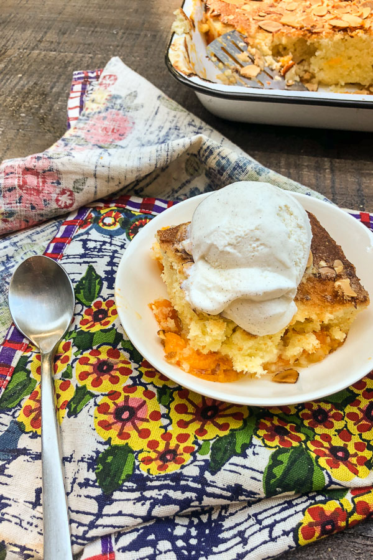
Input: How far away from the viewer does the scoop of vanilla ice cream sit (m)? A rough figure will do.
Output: Approx. 0.31 meters
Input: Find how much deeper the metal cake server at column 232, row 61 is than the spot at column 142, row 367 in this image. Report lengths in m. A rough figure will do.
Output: Approx. 0.18 meters
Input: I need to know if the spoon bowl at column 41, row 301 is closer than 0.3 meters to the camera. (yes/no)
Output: No
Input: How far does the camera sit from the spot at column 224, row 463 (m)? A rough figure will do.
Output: Approx. 0.31 meters
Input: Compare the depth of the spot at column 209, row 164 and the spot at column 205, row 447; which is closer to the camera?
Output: The spot at column 205, row 447
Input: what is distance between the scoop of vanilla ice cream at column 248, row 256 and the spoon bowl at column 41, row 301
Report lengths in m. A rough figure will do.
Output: Approx. 0.12 meters
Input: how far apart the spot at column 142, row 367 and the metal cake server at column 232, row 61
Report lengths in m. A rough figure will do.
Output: Approx. 0.28 meters
